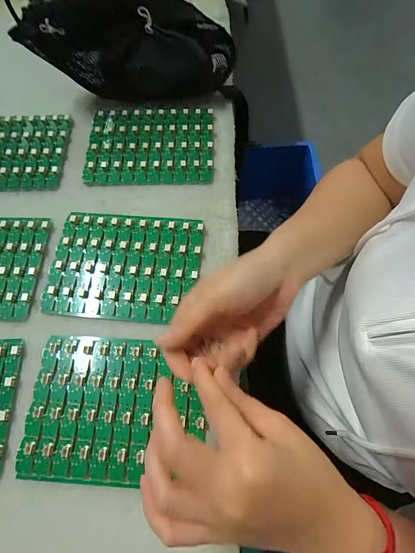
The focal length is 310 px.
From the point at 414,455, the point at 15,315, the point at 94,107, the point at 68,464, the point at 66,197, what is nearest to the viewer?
the point at 414,455

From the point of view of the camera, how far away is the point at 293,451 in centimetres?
19.5

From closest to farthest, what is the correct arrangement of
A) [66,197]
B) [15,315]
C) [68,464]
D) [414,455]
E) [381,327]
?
[414,455] → [381,327] → [68,464] → [15,315] → [66,197]

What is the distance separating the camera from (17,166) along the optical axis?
40.9 cm

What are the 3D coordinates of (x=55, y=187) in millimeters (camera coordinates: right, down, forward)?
(-194, -114, 391)

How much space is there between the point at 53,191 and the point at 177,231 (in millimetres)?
175

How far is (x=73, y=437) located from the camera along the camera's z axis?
0.281m

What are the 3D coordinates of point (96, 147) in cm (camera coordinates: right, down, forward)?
(-14.9, -17.2, 40.7)

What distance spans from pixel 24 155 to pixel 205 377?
385 millimetres

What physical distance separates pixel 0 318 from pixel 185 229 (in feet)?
0.729

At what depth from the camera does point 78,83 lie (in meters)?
0.422

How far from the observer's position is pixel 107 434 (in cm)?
28.1

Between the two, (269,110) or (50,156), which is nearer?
(50,156)

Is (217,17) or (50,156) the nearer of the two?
(50,156)

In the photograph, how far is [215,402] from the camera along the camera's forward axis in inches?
7.90

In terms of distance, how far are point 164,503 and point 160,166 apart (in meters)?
0.348

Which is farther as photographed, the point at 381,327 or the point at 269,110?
the point at 269,110

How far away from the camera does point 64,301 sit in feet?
1.089

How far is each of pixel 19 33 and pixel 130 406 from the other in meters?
0.444

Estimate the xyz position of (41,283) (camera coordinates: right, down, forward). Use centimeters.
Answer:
(-18.5, 0.8, 34.0)

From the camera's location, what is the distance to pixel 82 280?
338 mm

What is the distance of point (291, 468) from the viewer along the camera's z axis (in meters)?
0.185

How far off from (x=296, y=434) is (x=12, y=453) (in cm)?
25.7
